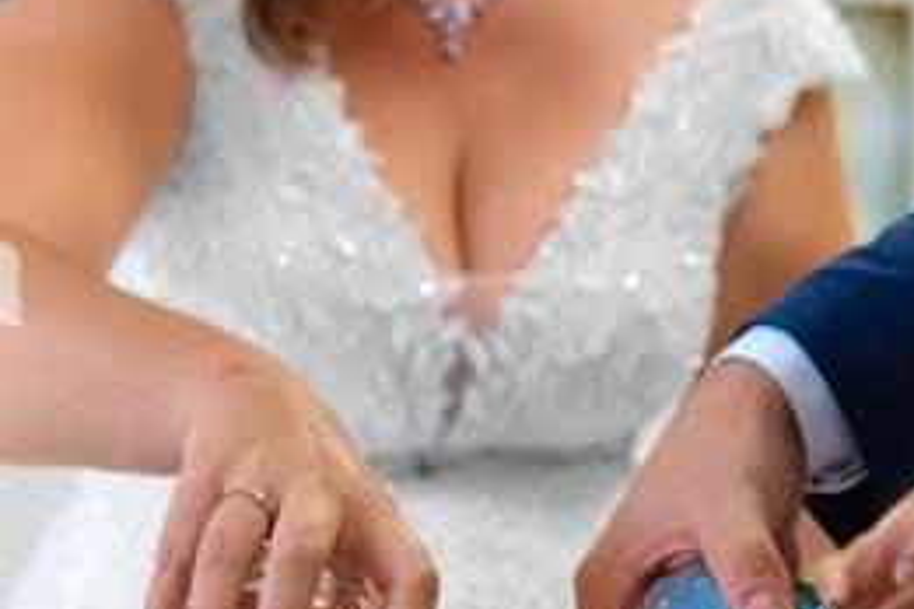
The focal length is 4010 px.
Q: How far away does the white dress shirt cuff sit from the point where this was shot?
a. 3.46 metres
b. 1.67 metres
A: b. 1.67 metres
